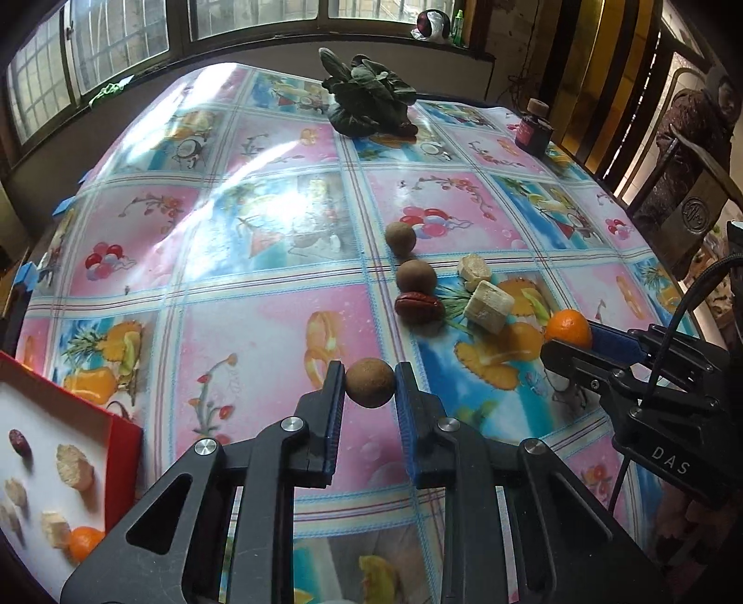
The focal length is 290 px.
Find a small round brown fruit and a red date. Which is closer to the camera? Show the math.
Small round brown fruit: pixel (370, 383), depth ≈ 10.7 cm
Red date: pixel (419, 307), depth ≈ 16.7 cm
Compare the depths: 10.7 < 16.7
Answer: small round brown fruit
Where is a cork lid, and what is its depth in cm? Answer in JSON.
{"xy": [537, 108], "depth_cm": 30.9}
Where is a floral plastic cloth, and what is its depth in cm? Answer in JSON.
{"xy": [260, 242], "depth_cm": 20.5}
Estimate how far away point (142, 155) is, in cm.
21.8
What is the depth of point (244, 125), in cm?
29.1
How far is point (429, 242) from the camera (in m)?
0.216
